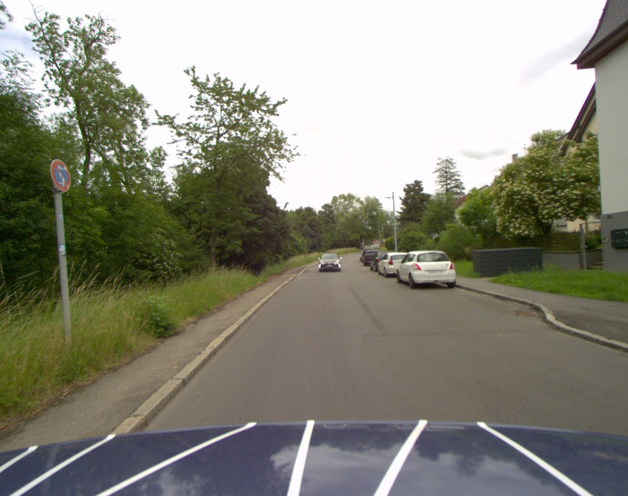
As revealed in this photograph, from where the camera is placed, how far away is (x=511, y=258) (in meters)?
15.4

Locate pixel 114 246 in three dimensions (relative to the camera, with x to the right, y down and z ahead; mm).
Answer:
(-9301, -48, 15438)

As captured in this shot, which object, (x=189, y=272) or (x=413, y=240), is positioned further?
(x=413, y=240)

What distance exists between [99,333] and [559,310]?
9.23 metres

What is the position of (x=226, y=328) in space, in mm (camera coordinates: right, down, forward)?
(-1910, 1748, 7173)

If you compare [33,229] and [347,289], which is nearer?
[33,229]

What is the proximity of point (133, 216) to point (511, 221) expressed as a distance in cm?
1939

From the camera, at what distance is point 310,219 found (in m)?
68.4

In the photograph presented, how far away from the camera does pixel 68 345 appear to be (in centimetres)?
420

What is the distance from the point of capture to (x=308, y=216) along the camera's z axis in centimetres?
6890

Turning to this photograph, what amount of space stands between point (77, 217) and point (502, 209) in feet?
69.7

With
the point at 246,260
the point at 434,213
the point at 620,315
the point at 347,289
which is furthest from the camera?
the point at 434,213

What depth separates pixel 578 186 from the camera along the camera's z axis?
642 inches

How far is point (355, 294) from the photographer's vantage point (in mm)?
11919

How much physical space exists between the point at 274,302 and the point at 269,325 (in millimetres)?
3496

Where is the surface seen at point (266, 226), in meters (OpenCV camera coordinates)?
(-4.91, -2.17, 34.27)

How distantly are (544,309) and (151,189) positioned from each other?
34327 millimetres

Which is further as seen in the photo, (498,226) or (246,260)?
(246,260)

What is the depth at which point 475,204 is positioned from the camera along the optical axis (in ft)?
79.7

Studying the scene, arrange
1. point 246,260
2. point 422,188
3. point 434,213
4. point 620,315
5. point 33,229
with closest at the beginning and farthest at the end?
point 620,315
point 33,229
point 246,260
point 434,213
point 422,188

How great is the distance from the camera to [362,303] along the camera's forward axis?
10033mm

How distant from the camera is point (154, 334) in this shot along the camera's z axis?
611 centimetres

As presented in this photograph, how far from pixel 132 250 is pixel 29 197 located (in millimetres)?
8344
